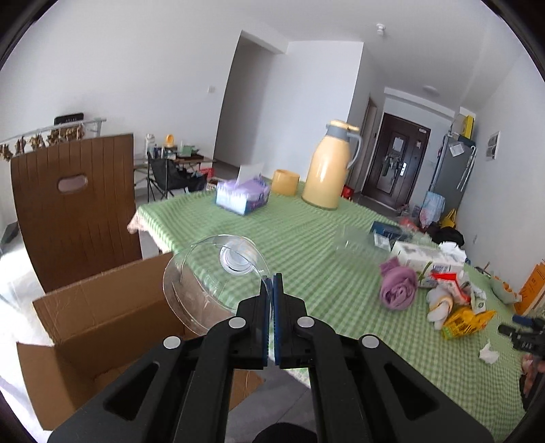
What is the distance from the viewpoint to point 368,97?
2.828m

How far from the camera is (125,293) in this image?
28.3cm

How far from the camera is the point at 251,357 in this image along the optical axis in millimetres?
65

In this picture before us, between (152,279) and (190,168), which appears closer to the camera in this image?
(152,279)

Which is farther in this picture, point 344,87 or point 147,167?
point 344,87

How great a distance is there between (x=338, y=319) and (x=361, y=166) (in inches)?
179.18

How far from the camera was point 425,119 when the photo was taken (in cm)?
328.1

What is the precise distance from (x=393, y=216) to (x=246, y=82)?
3958 millimetres

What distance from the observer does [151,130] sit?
1932 mm

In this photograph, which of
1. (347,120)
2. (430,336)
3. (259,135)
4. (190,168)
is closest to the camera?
(430,336)

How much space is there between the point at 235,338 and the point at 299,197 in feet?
2.407

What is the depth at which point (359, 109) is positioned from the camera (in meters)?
2.753

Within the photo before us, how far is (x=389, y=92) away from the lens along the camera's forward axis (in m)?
3.391

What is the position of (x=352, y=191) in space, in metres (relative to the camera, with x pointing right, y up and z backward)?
(1.378, 0.630, -3.306)

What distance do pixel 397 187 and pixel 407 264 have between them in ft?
15.795

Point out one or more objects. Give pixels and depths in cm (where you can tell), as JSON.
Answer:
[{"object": "white carton", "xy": [425, 259], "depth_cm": 35.9}, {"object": "open brown cardboard box", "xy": [85, 327]}, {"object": "purple tissue pack", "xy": [242, 196], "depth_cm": 51.4}, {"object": "bench", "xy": [306, 239], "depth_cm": 49.2}, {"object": "grey lid", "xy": [337, 132], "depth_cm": 63.5}, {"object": "purple crumpled cloth", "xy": [398, 290], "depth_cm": 29.0}]

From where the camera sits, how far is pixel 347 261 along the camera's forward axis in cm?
44.0

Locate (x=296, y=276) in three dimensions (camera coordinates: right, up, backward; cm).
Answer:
(4.6, -8.3, -36.2)
